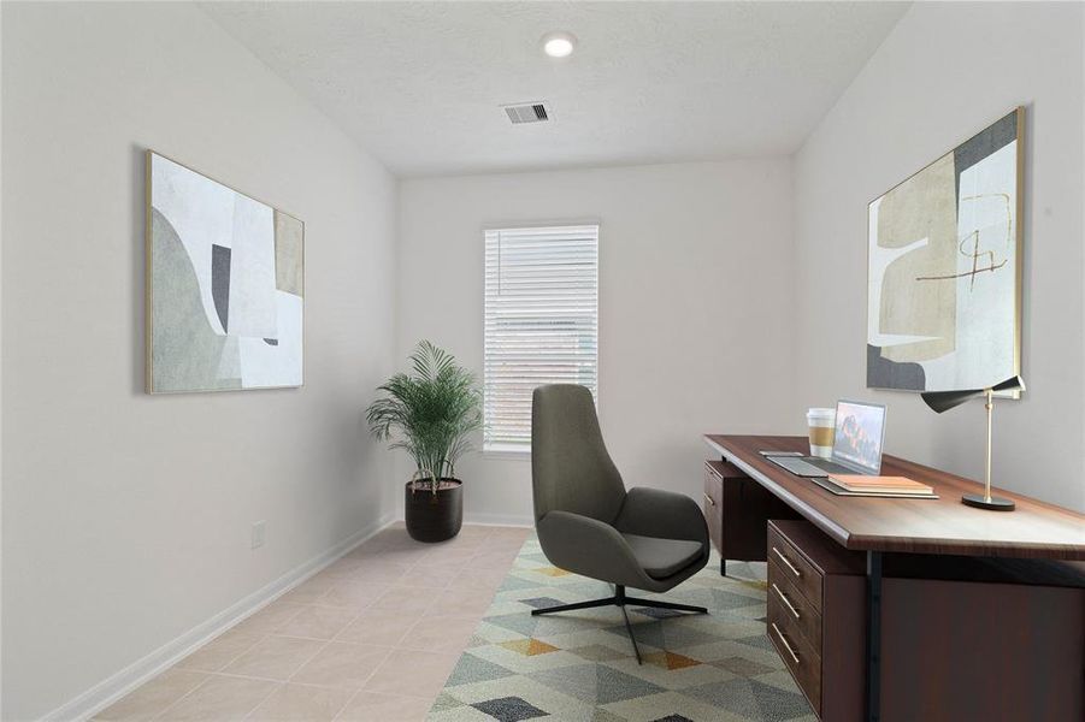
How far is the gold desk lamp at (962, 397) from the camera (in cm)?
150.9
